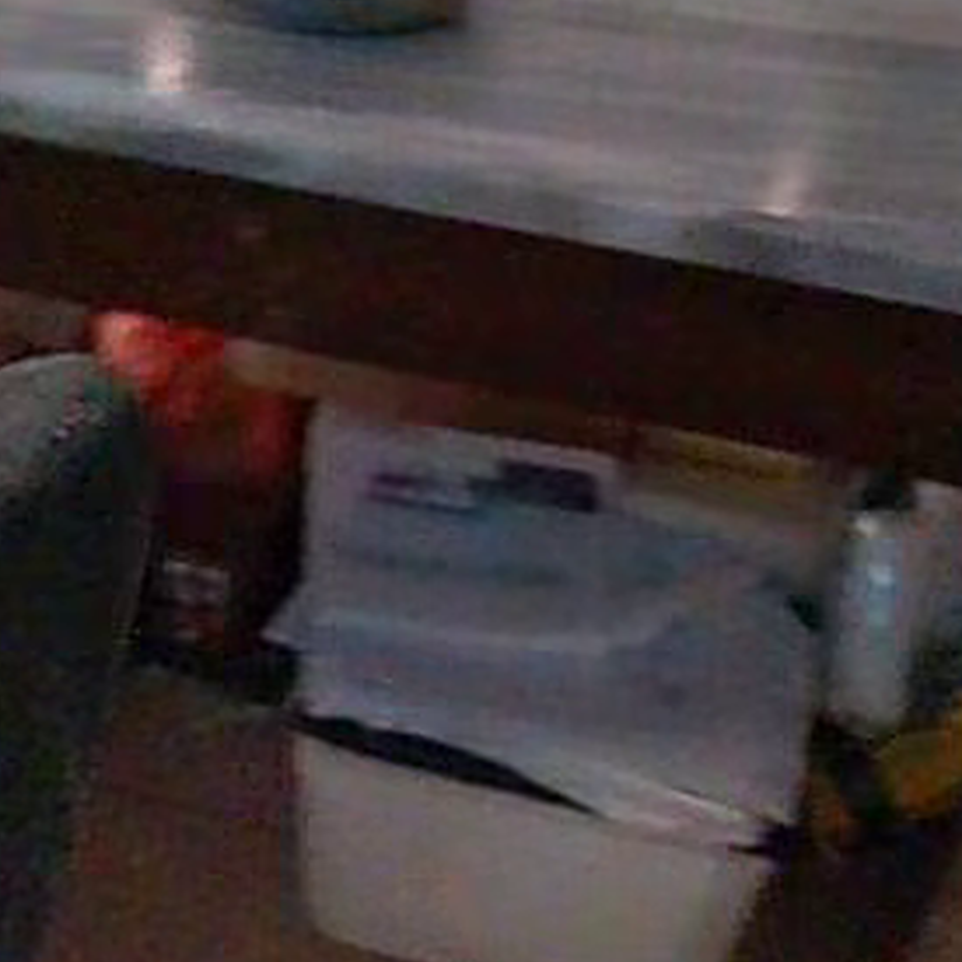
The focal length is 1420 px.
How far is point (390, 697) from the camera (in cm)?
89.2
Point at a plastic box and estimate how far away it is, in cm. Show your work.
Position in the image: (491, 886)
Edge pixels: (302, 835), (732, 948)
Size in pixels = sqrt((732 - 302)^2 + (948 - 835)^2) = 445 px
Real size: about 29.6 cm
Depth = focal length * real size / size in pixels = 1420 * 29.6 / 445 = 94.5 cm
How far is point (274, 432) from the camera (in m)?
1.126
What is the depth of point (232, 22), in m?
0.505
